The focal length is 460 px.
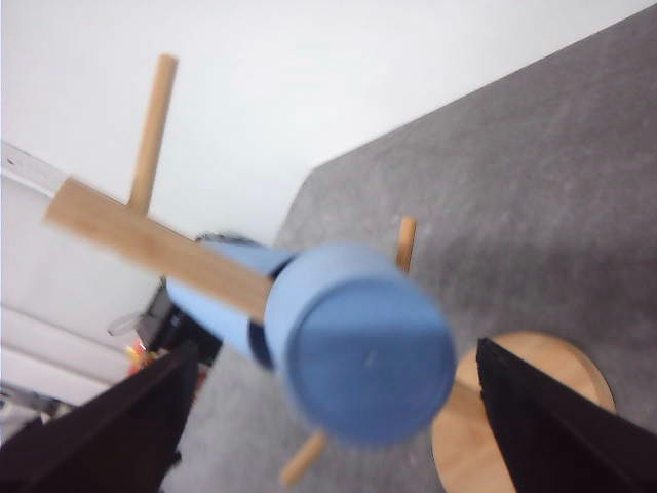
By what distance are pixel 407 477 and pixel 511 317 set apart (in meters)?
0.17

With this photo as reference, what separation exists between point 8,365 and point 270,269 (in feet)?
6.90

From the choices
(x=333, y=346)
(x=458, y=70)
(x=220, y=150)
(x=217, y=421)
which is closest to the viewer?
(x=333, y=346)

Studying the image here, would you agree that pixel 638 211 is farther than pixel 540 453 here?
Yes

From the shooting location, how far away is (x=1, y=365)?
6.109 ft

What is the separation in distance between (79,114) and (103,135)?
0.275 feet

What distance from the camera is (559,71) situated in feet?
1.69

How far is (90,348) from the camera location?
197.5 centimetres

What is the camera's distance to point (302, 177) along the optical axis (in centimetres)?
108.7

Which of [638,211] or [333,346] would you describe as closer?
[333,346]

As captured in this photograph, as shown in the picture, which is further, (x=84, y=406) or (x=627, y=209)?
(x=627, y=209)

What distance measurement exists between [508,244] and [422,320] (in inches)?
13.30

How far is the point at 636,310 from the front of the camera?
1.059 ft

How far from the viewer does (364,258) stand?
0.548 feet

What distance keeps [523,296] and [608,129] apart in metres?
0.17

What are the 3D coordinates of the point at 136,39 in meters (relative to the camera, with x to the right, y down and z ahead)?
(-0.373, -0.381, 0.864)

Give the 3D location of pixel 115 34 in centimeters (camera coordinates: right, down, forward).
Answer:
(-41.8, -39.7, 88.0)

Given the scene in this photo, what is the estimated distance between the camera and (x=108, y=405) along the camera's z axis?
0.295 ft

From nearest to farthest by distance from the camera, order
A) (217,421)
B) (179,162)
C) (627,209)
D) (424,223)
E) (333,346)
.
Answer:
1. (333,346)
2. (627,209)
3. (424,223)
4. (217,421)
5. (179,162)

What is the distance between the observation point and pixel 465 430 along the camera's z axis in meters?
0.37

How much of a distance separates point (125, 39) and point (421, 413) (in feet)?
3.13

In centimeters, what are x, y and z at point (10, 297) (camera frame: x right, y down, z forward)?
(-130.5, 20.8, 186.1)

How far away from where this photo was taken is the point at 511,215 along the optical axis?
0.47 metres
